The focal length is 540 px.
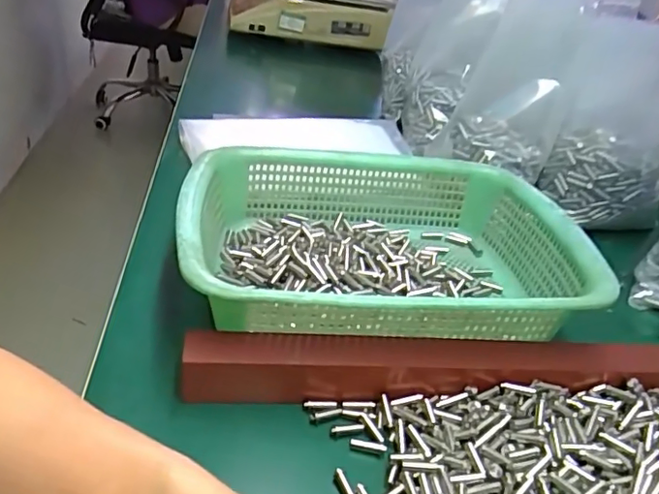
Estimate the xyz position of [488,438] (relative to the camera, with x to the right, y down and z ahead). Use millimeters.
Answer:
(97, 117, 332)

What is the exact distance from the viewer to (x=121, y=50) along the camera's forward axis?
2.26 metres

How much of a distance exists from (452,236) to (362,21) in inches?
26.83

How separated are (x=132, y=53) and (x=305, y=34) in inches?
56.78

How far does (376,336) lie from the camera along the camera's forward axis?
1.169 ft

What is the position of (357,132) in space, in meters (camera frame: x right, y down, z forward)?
(0.036, -0.148, 0.701)

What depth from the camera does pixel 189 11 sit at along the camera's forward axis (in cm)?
214.9

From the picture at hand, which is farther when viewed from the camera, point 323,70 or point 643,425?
point 323,70

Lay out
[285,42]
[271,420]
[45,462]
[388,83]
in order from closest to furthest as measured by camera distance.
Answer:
[45,462] → [271,420] → [388,83] → [285,42]

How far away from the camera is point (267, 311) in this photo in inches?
15.49

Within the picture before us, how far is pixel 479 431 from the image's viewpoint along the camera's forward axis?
33.7cm

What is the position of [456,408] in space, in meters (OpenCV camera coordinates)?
(0.082, 0.104, 0.349)

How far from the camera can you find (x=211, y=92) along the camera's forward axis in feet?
3.89

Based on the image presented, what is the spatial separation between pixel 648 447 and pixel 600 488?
5.8 centimetres

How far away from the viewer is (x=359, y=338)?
355 millimetres

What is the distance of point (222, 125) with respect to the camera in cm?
63.9

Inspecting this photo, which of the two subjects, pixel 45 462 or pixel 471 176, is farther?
pixel 471 176

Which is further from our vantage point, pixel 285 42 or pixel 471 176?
pixel 285 42

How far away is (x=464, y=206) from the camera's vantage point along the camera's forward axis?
1.747ft

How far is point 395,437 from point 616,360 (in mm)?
168

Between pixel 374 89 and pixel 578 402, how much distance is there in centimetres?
91.1

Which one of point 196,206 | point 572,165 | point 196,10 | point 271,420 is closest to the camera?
point 271,420

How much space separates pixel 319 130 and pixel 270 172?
0.743 ft
